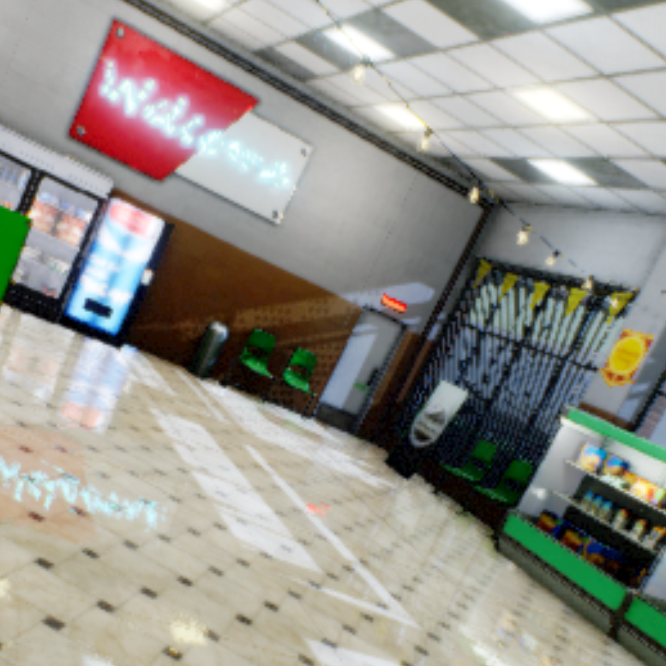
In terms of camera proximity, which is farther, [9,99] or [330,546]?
[9,99]

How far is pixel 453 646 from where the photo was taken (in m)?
6.11

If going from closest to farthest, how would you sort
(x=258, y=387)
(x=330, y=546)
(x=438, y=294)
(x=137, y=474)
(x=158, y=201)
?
1. (x=137, y=474)
2. (x=330, y=546)
3. (x=158, y=201)
4. (x=258, y=387)
5. (x=438, y=294)

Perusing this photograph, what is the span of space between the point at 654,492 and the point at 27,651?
26.4ft

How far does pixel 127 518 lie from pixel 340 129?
33.0 feet

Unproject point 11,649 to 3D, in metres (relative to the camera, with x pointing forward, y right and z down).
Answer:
(3.22, -1.37, 1.35)

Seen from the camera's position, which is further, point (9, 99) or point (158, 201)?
point (158, 201)

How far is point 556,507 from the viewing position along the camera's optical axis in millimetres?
11265

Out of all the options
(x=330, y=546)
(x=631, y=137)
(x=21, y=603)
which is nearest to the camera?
(x=21, y=603)

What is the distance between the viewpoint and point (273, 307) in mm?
14423

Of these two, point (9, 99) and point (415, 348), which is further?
point (415, 348)

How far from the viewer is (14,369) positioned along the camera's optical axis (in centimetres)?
814

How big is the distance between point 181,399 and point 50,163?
3.92 m

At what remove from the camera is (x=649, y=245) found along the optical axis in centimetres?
1233

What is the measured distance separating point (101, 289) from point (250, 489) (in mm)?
5636

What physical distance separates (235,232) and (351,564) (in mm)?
8018

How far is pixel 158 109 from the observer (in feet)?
42.6

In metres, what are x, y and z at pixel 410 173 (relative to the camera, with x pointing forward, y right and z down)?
(14.95, 1.23, -2.65)

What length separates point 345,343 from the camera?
15.1 metres

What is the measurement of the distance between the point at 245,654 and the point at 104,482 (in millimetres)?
2209

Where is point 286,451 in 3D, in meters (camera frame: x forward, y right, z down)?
(10.81, -0.66, 1.61)

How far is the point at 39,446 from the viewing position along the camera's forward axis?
6.08 meters

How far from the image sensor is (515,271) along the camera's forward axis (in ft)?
47.3
